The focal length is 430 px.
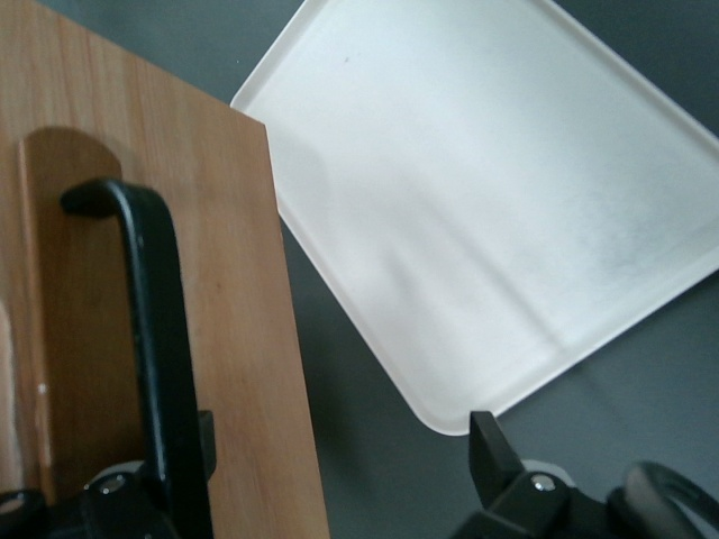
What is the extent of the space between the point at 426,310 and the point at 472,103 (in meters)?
0.17

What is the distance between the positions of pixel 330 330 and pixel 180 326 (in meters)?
0.28

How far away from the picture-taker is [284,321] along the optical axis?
21.3cm

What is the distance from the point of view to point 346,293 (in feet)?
1.25

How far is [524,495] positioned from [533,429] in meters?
0.24

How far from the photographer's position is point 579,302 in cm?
29.7

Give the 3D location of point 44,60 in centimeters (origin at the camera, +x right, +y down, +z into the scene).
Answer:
(-10.6, -7.0, 14.2)

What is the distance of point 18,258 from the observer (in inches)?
4.85

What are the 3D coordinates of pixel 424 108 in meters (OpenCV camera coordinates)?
(0.048, -0.131, 0.350)

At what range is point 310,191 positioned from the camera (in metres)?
0.40

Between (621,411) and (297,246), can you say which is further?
(297,246)

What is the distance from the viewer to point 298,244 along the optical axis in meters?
0.41

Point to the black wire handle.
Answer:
(152, 314)

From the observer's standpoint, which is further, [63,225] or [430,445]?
[430,445]

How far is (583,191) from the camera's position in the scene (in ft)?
0.98

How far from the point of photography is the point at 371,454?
1.211 feet
